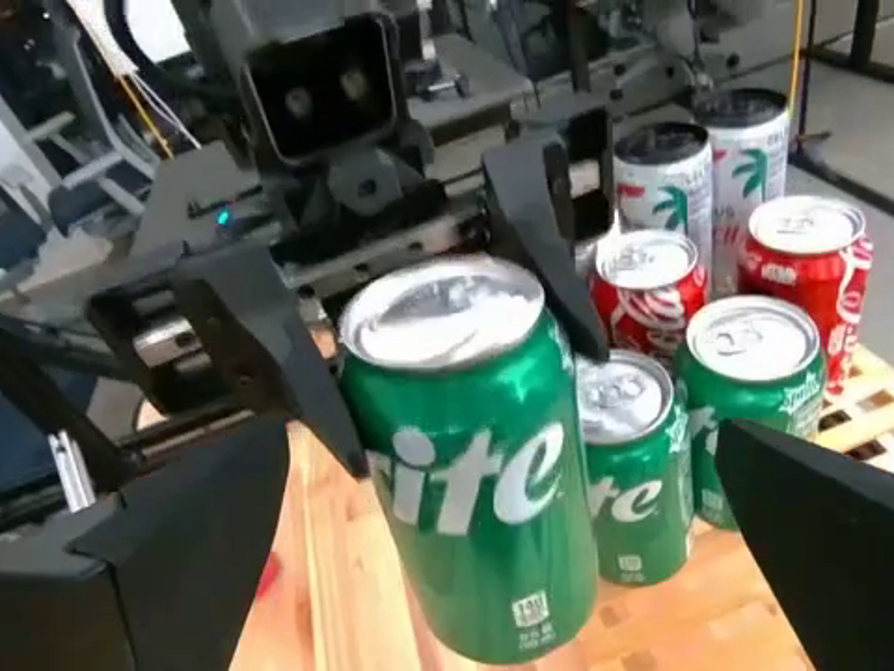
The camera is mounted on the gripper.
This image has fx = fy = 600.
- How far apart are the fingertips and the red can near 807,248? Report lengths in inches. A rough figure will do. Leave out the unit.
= 10
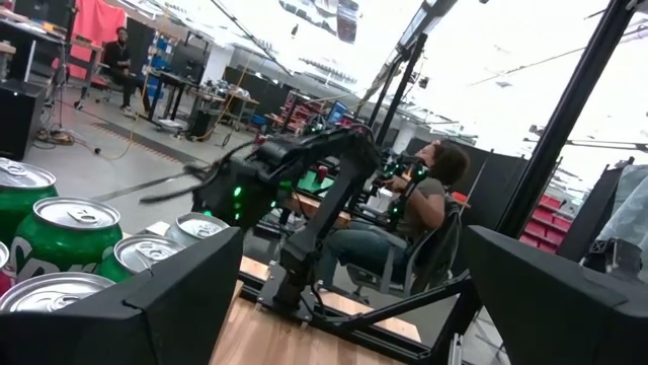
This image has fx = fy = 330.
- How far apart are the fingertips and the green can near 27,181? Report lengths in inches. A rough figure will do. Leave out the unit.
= 11
